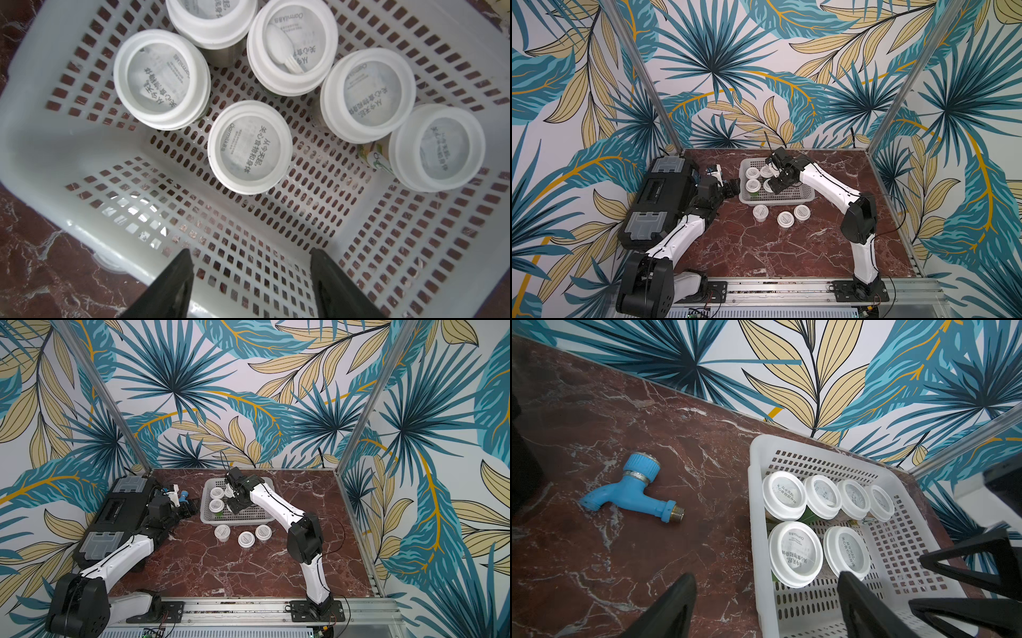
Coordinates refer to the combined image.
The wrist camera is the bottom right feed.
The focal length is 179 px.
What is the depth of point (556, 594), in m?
0.17
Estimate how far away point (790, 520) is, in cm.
24.1
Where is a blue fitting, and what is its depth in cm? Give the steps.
Pixel: (631, 490)
Opposite edges: (631, 510), (640, 452)
Span in pixels = √((640 - 631)² + (510 - 452)²) = 59 px
Actual span ≈ 7.1 cm
Distance = focal length · actual span / span in pixels = 179 · 7.1 / 59 = 21.5 cm
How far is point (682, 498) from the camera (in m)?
0.27
